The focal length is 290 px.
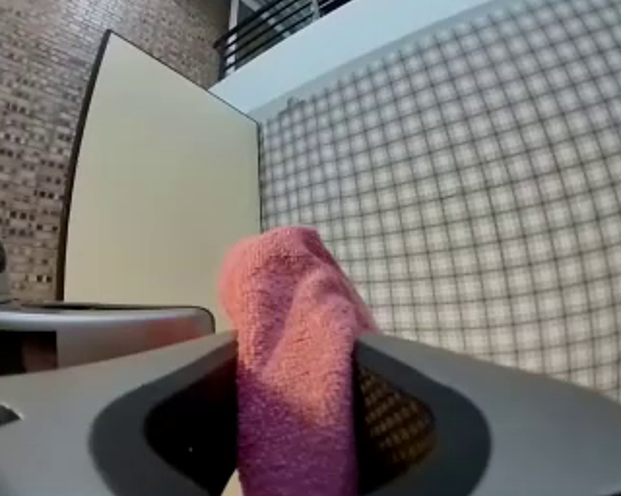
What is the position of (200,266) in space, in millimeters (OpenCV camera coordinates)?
(-385, 74, 1011)

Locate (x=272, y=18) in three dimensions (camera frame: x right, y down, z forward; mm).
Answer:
(-395, -2396, 2440)

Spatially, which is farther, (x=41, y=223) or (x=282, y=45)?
(x=282, y=45)

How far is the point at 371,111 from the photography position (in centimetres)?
100.8

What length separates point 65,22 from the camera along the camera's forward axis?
1482 millimetres

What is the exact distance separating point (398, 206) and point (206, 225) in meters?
0.690

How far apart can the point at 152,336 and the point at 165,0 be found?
386.2cm

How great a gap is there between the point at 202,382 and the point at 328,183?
1092 mm

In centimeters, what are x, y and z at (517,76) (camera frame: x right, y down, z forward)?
(66.8, -50.4, 70.6)

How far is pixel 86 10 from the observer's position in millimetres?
1609

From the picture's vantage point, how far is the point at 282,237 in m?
0.111

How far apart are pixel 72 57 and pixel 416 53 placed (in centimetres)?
257.2

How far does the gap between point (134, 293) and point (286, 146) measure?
0.872 meters

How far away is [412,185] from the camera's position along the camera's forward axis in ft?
3.035

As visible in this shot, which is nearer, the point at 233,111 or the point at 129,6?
the point at 233,111

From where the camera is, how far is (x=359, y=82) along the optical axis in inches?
40.72

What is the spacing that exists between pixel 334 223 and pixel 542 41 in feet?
3.194

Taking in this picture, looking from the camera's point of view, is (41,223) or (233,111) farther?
(41,223)

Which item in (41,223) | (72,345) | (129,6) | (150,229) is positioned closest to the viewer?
(72,345)

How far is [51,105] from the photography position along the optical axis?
1.530 metres

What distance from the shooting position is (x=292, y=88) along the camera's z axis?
1997 mm

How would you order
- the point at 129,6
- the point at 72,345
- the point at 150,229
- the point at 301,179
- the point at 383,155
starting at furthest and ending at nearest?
the point at 129,6 > the point at 301,179 > the point at 383,155 > the point at 150,229 > the point at 72,345

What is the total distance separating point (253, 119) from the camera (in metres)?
1.354
